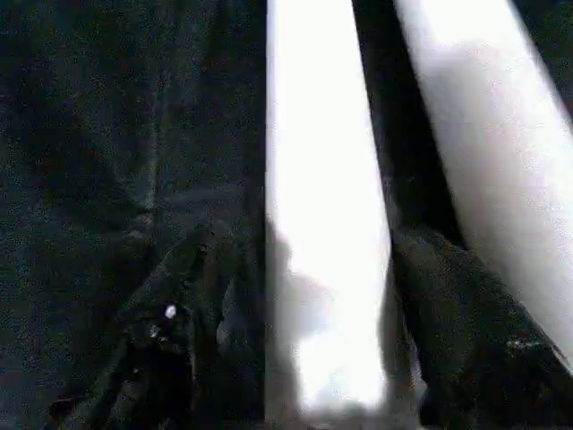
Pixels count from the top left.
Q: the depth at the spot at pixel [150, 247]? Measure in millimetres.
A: 142
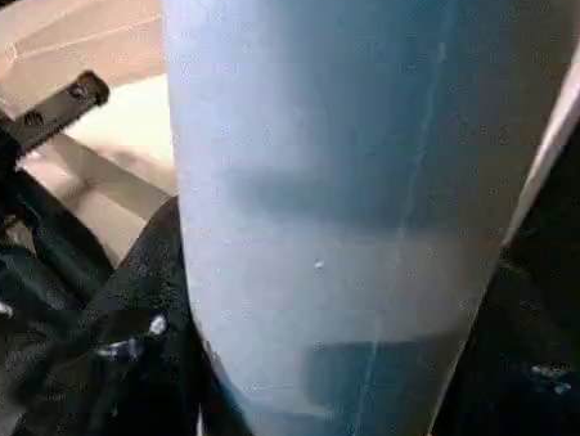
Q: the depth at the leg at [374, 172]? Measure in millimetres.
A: 50
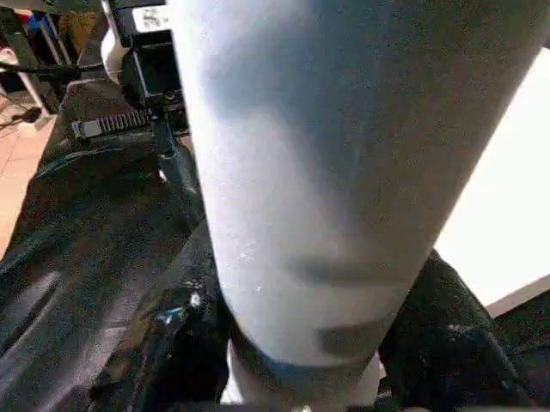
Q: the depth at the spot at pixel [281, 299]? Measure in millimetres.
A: 62
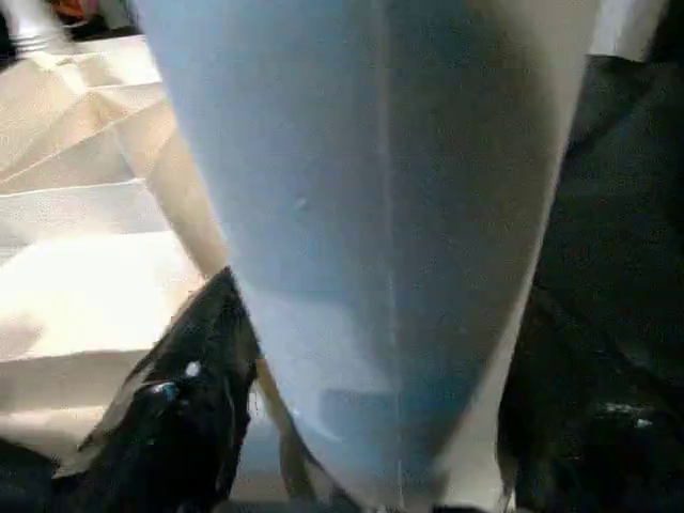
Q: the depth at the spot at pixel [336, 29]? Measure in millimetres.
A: 36
